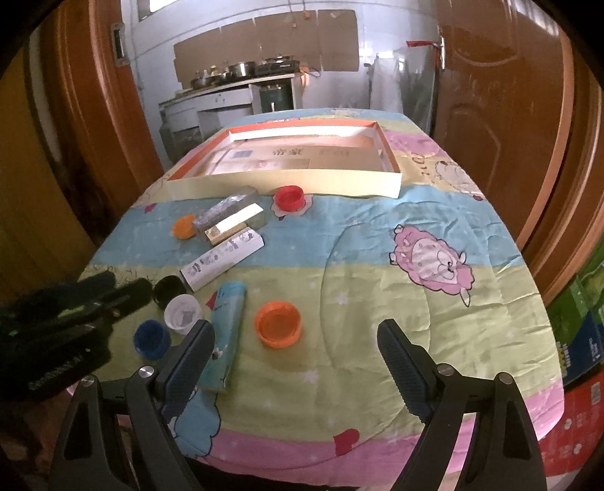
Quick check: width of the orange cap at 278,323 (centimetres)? 3 centimetres.
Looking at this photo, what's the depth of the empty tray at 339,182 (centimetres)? 24 centimetres.
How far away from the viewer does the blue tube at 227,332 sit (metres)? 0.14 metres.
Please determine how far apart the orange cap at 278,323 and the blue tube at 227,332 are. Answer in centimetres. 3 centimetres.
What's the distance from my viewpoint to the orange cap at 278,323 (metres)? 0.15 metres.
